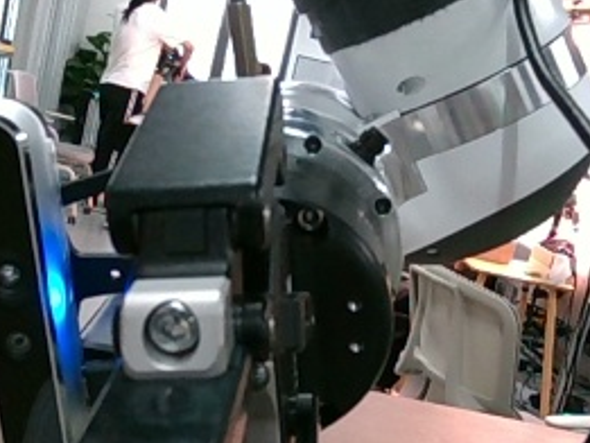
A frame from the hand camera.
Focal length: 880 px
What is the true 3D distance from the spot at (489, 376) to the spot at (403, 414) in m? Tell me briefly. Close to 0.69 m.
What distance is the spot at (326, 437) from the camera at in m? Tell me briefly. Estimated at 1.20 m.
How distant is the spot at (394, 430) from the spot at (444, 190) in m? Tell me briefly. About 0.99 m apart.
